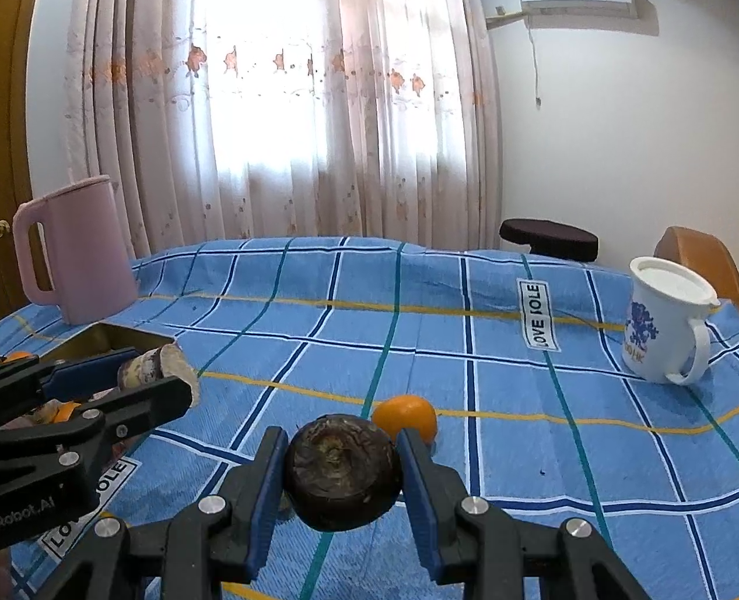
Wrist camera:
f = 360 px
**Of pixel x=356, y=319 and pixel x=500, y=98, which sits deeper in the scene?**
pixel x=500, y=98

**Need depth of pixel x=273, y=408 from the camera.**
about 246 millimeters

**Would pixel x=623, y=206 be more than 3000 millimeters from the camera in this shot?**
no

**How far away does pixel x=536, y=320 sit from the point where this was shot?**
about 352 millimeters

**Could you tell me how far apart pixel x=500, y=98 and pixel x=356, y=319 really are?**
about 2491 millimeters

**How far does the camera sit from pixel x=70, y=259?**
about 387 millimeters

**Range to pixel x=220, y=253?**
about 494 millimeters

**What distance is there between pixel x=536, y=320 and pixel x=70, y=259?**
about 617 millimeters

